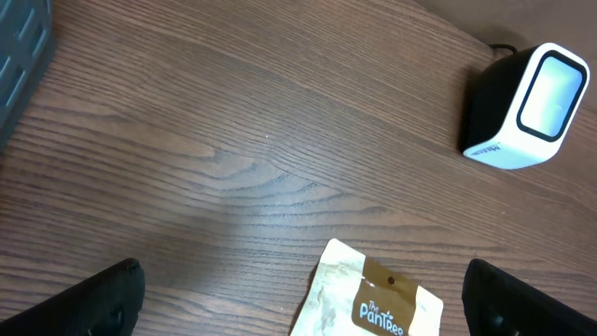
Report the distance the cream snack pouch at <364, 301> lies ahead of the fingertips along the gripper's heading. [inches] Still 5.2 in.
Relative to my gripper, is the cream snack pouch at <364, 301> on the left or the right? The answer is right.
